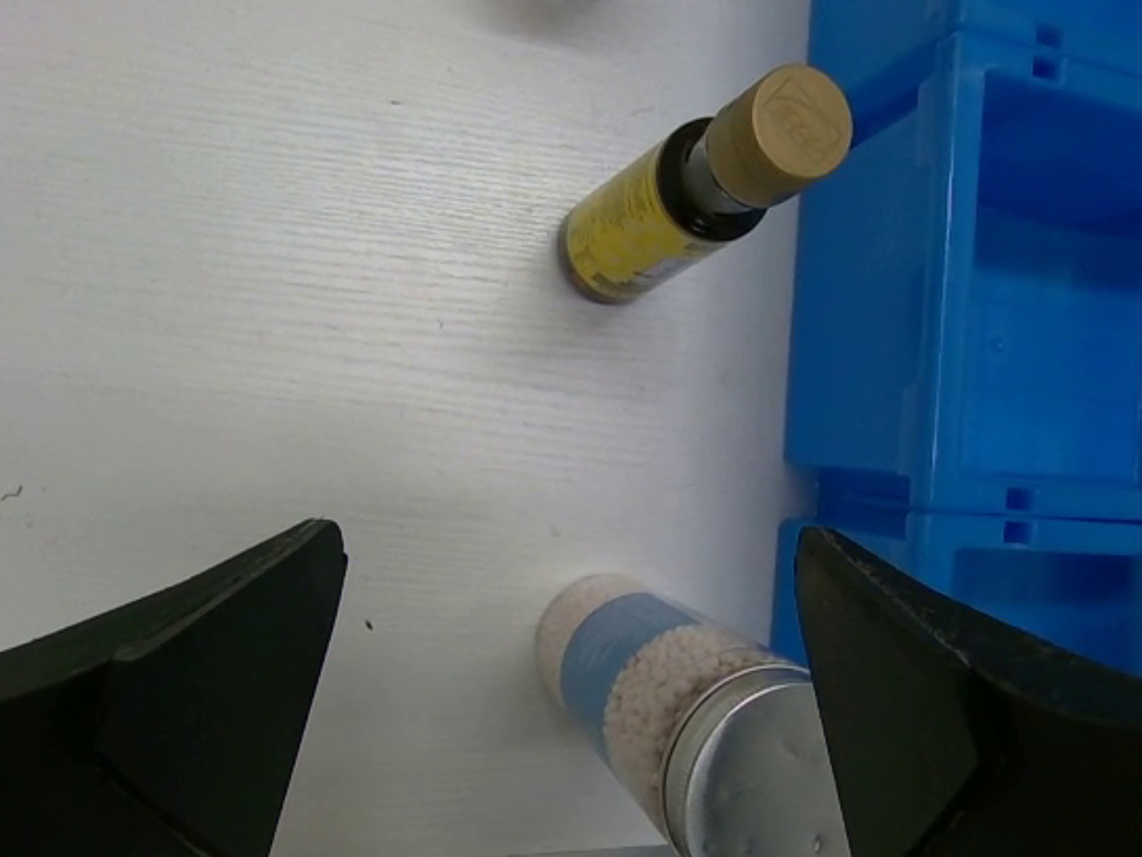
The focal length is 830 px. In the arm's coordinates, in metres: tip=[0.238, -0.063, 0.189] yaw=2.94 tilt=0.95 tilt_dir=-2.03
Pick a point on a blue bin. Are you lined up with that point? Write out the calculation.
Blue bin: pixel (1040, 262)
Going straight down, the gripper lands at: (432, 501)
Gap right in the image ≈ 0.292 m
Gap up in the image ≈ 0.113 m
Image right, in the arm's axes = (cos(yaw), sin(yaw)) = (cos(2.94), sin(2.94)) = (-0.980, 0.200)
Image up, in the arm's axes = (-sin(yaw), cos(yaw)) = (-0.200, -0.980)
Move = gap right × image right + gap up × image up = 0.292 × (-0.980, 0.200) + 0.113 × (-0.200, -0.980) = (-0.309, -0.052) m
Target = tip + move = (0.238, -0.063) + (-0.309, -0.052) = (-0.071, -0.115) m
Length of the move = √((-0.309)² + (-0.052)²) = 0.313 m
Lined up (within 0.02 m)? 0.313 ≥ 0.02, so no
